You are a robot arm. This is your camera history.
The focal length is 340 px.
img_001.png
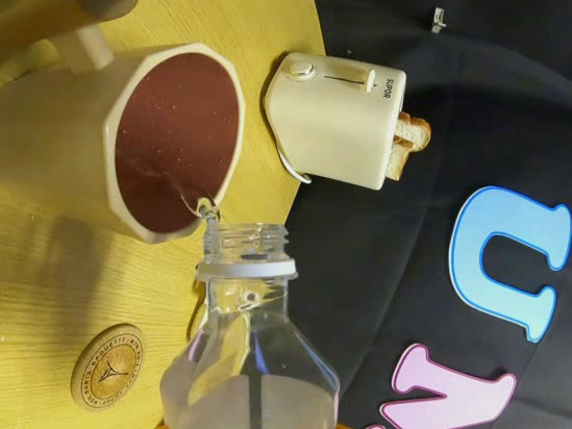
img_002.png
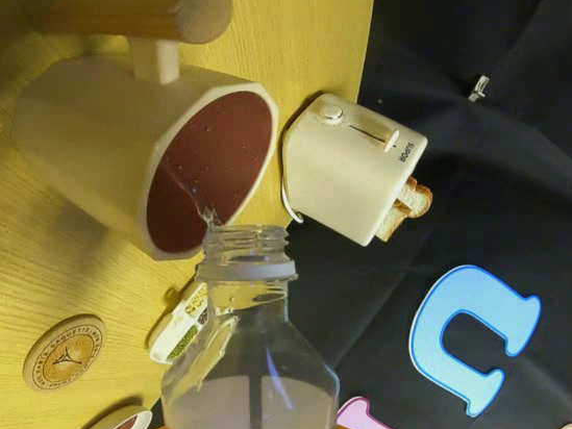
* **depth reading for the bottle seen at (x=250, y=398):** 0.08 m
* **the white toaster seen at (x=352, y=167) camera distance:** 0.39 m
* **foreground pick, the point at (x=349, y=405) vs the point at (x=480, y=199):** The point at (x=349, y=405)
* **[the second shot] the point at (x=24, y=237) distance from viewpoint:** 0.15 m
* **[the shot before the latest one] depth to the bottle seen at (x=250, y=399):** 0.08 m
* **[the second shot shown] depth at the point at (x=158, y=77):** 0.08 m
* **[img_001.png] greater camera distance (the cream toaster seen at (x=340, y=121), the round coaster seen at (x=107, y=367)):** The cream toaster
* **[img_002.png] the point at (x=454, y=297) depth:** 0.64 m
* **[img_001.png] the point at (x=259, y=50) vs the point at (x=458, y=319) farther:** The point at (x=458, y=319)
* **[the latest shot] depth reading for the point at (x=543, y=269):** 0.67 m
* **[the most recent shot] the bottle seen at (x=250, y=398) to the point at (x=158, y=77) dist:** 0.11 m
